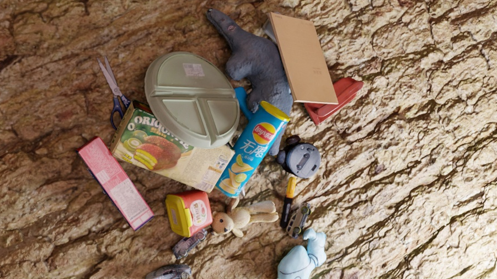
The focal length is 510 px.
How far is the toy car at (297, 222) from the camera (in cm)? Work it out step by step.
Edge pixels: (306, 202), (291, 236)
True size across the line of sight ≈ 8.9 cm
Size in the image = √((306 − 291)² + (236 − 202)²) = 37 px
Depth = focal length × true size ÷ size in the image = 510 × 8.9 ÷ 37 = 122.7 cm
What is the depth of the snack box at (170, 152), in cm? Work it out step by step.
Edge pixels: (118, 124), (221, 175)
True size across the line of sight ≈ 23.9 cm
Size in the image = √((221 − 118)² + (175 − 124)²) = 115 px
Depth = focal length × true size ÷ size in the image = 510 × 23.9 ÷ 115 = 106.0 cm
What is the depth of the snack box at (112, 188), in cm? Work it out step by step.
Edge pixels: (86, 143), (145, 223)
True size across the line of sight ≈ 20.6 cm
Size in the image = √((145 − 86)² + (223 − 143)²) = 99 px
Depth = focal length × true size ÷ size in the image = 510 × 20.6 ÷ 99 = 106.1 cm
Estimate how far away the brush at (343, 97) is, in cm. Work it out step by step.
Edge pixels: (310, 117), (362, 81)
True size across the line of sight ≈ 14.8 cm
Size in the image = √((362 − 310)² + (117 − 81)²) = 63 px
Depth = focal length × true size ÷ size in the image = 510 × 14.8 ÷ 63 = 119.8 cm
